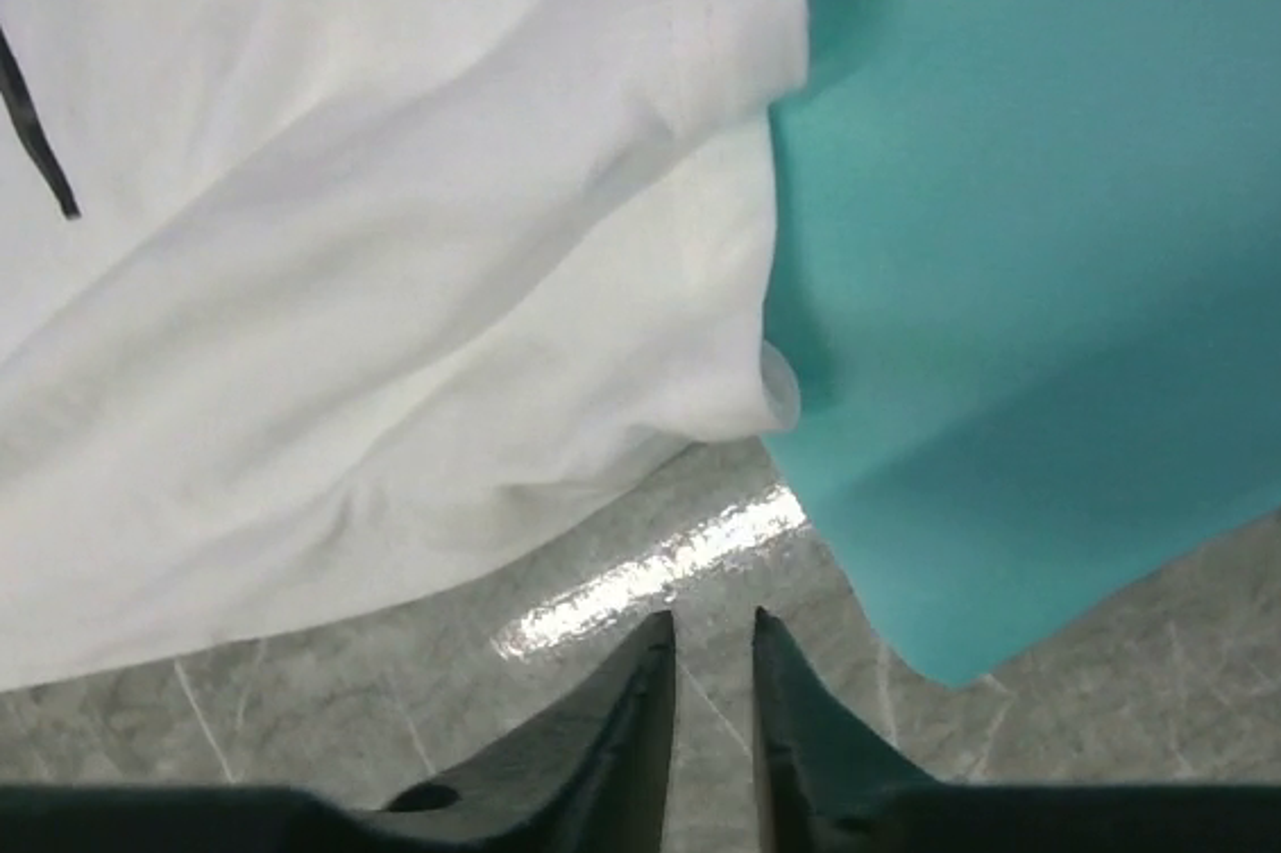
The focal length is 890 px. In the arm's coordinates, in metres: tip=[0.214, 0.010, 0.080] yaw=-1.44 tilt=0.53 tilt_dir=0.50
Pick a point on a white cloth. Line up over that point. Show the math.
White cloth: pixel (404, 277)
Where the gripper would land: (786, 494)
Gap right in the picture: about -0.089 m
Gap up in the picture: about 0.049 m
Picture right, in the arm's axes = (cos(yaw), sin(yaw)) = (cos(-1.44), sin(-1.44)) = (0.130, -0.991)
Picture up, in the arm's axes = (-sin(yaw), cos(yaw)) = (0.991, 0.130)
Move = gap right * picture right + gap up * picture up = -0.089 * (0.130, -0.991) + 0.049 * (0.991, 0.130) = (0.037, 0.095) m
New position = tip + move = (0.214, 0.010) + (0.037, 0.095) = (0.251, 0.105) m
Length of the move = sqrt(0.037^2 + 0.095^2) = 0.102 m
Lined up before the move (within 0.02 m)? 0.102 >= 0.02, so no
